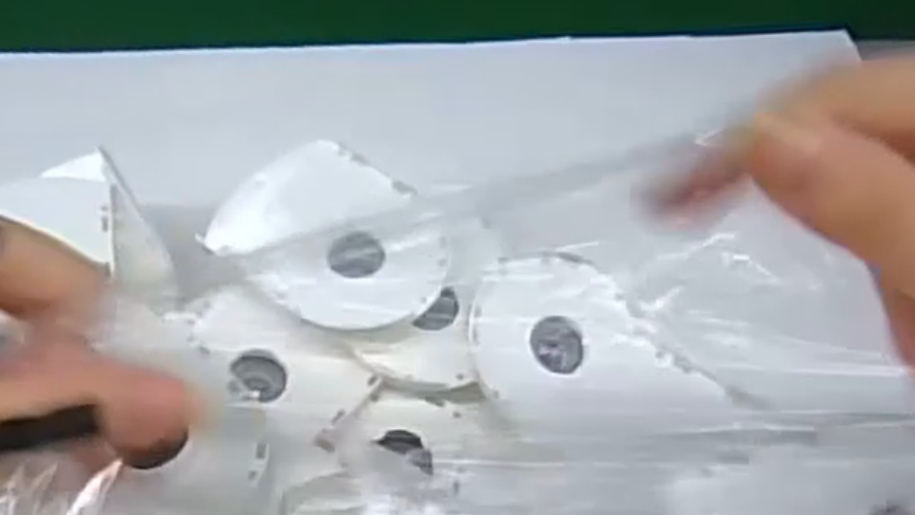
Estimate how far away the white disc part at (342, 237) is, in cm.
33.9
